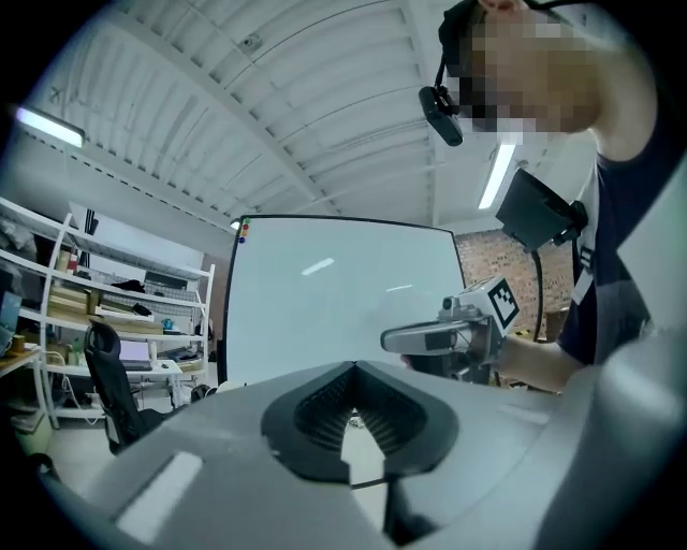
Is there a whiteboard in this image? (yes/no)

Yes.

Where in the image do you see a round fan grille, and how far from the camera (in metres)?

I don't see a round fan grille.

